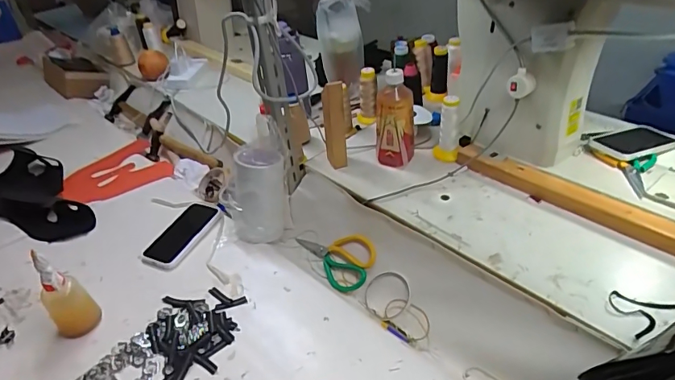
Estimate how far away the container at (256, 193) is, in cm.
88.3
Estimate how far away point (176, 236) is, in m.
0.917
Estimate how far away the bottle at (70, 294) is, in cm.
72.7
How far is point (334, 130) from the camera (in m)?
0.852
